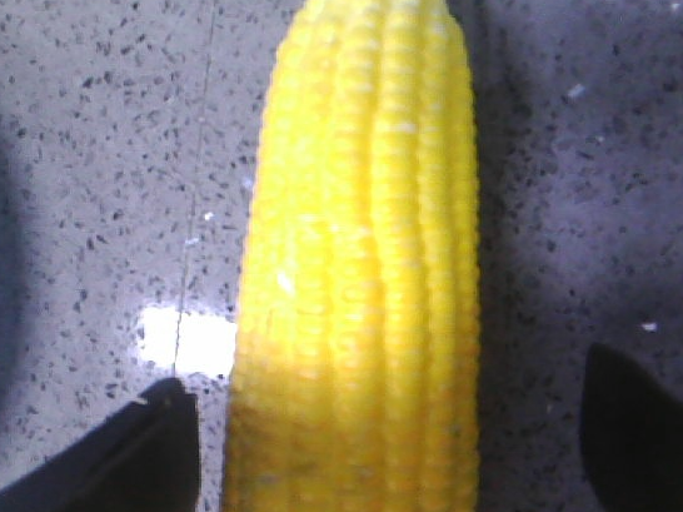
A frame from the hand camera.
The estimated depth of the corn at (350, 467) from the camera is 10cm.
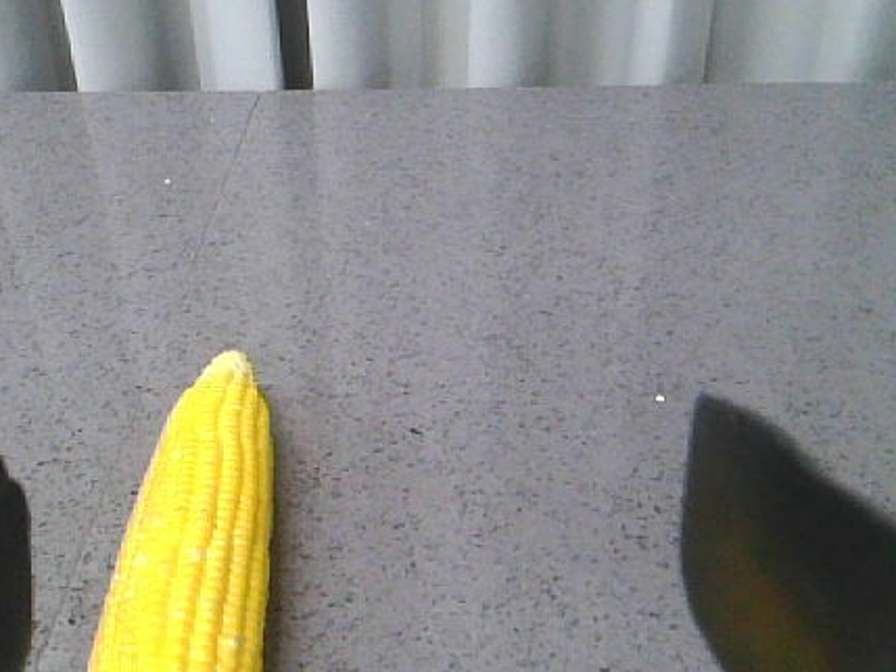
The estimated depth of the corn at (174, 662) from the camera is 29cm.
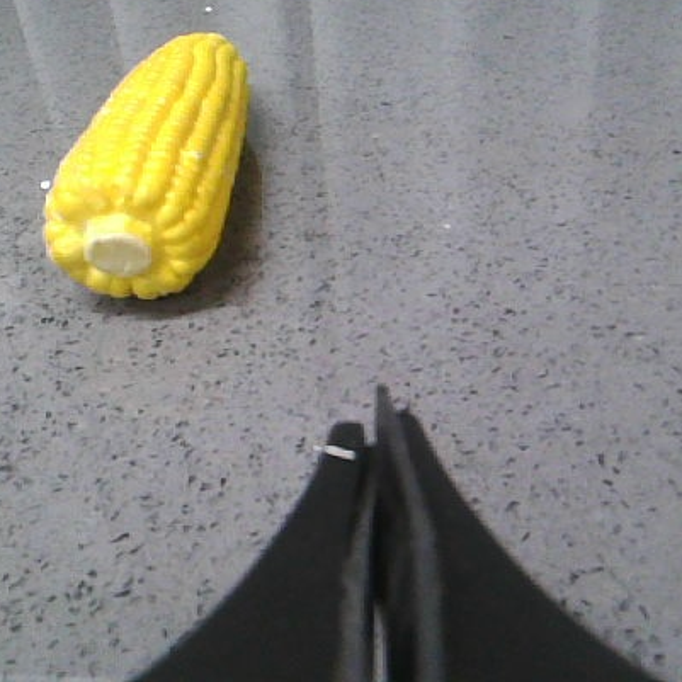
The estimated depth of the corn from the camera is 23cm.
